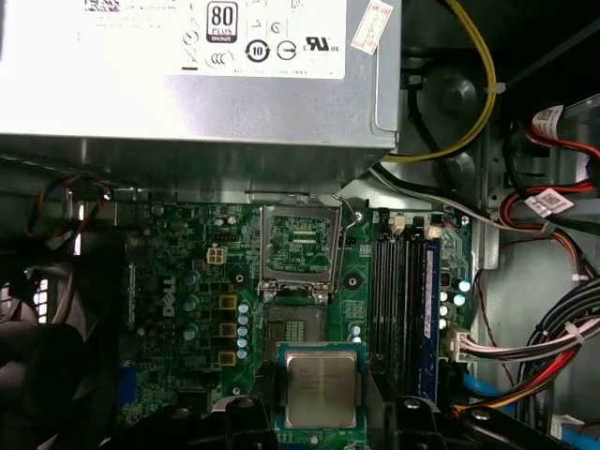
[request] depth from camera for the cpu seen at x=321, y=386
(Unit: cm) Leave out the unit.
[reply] 15.1
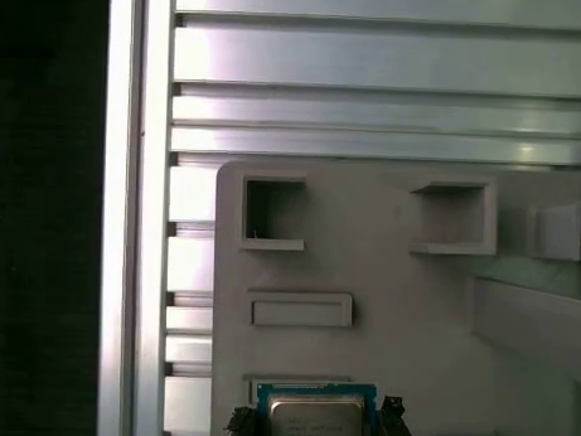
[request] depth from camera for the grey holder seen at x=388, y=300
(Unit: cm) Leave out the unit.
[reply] 27.9
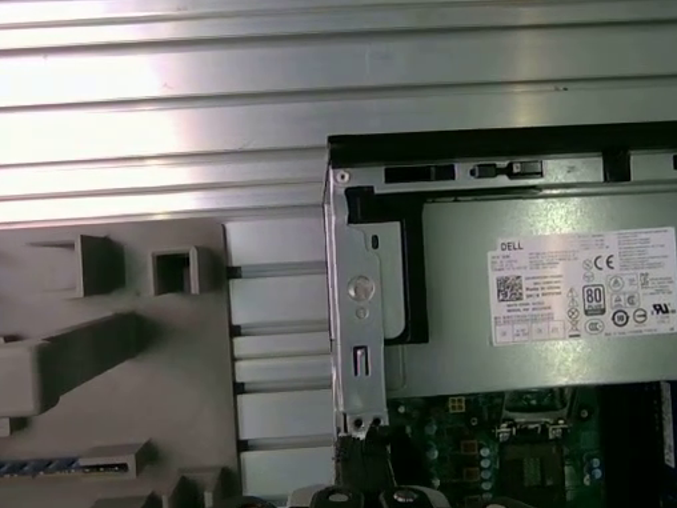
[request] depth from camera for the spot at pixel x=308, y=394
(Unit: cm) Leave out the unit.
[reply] 36.5
